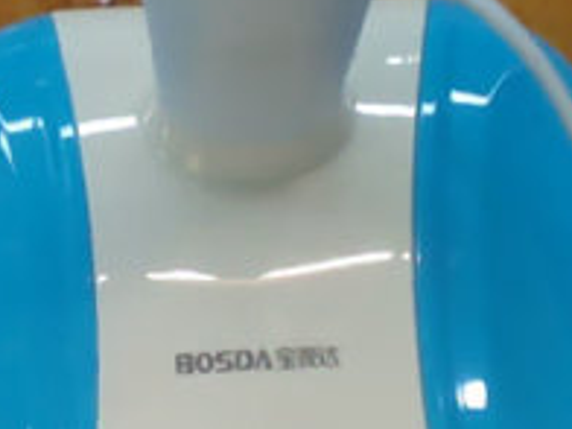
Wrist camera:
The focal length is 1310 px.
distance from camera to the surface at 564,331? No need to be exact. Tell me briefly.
The estimated depth of the surface at 564,331 from the camera is 0.29m.
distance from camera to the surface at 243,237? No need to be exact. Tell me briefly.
The estimated depth of the surface at 243,237 from the camera is 0.28m.
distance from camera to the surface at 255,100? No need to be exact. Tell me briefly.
The estimated depth of the surface at 255,100 from the camera is 0.23m.
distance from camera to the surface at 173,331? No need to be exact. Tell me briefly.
The estimated depth of the surface at 173,331 from the camera is 0.27m.
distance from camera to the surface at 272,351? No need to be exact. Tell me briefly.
The estimated depth of the surface at 272,351 from the camera is 0.28m.
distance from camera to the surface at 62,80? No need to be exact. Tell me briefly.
The estimated depth of the surface at 62,80 from the camera is 0.29m.
